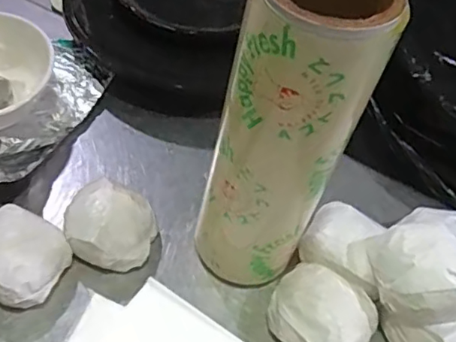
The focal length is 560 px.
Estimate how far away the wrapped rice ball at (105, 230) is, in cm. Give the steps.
Edge pixels: (64, 212), (150, 252)
Physical span ≈ 9.2 cm
Span in the image = √((150 - 64)² + (252 - 212)²) = 95 px
Depth = focal length × physical span / span in the image = 560 × 9.2 / 95 = 54.2 cm
